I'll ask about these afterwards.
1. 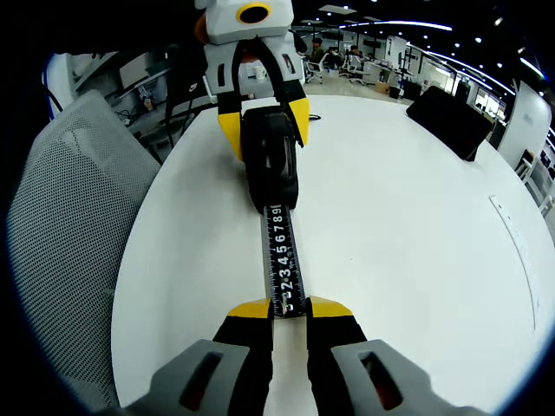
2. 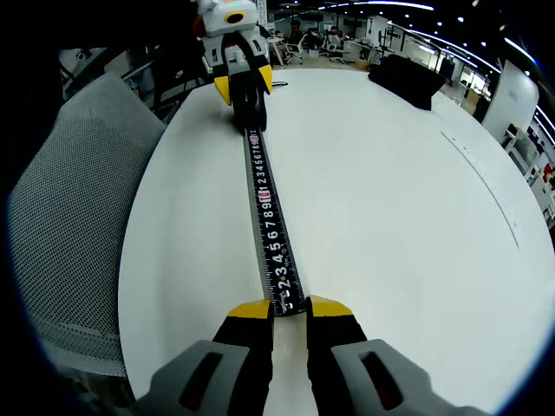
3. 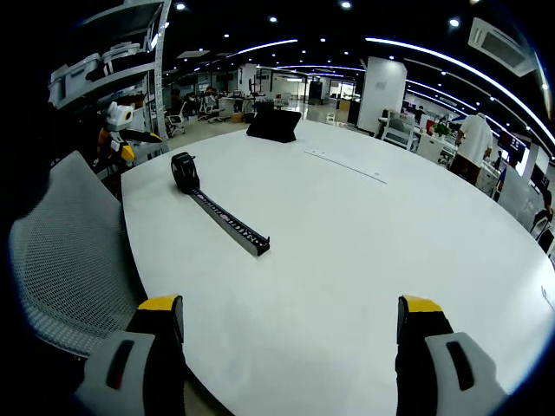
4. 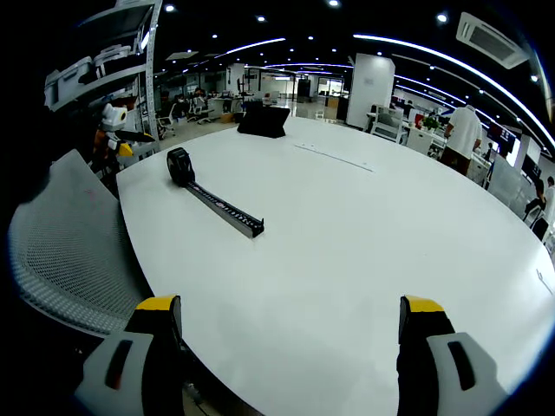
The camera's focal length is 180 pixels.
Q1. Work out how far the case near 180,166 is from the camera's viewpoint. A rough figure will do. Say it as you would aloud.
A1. thirty-seven centimetres

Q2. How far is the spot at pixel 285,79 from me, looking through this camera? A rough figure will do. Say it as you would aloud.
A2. five hundred five centimetres

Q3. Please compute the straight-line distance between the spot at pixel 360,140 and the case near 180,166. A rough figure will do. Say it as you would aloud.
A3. eighty centimetres

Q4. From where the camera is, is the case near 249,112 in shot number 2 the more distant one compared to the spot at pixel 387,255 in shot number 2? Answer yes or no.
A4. yes

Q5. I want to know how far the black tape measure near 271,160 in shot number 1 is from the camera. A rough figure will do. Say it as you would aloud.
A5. fourteen centimetres

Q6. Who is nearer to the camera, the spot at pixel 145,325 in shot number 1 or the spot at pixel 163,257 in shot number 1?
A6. the spot at pixel 145,325 in shot number 1

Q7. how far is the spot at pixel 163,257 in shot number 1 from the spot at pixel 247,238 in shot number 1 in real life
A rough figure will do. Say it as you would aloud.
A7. nine centimetres

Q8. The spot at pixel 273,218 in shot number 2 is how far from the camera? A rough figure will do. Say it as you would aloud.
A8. sixteen centimetres

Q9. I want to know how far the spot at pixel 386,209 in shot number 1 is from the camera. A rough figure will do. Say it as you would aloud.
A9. seventeen centimetres

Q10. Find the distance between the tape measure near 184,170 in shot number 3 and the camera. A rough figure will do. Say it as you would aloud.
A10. thirty-six centimetres

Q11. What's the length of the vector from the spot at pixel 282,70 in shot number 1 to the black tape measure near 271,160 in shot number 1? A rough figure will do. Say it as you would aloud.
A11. ten centimetres

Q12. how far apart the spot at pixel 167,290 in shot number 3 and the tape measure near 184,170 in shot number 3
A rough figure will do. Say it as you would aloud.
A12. twenty-six centimetres

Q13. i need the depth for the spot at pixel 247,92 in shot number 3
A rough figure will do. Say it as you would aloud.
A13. five hundred twenty-seven centimetres

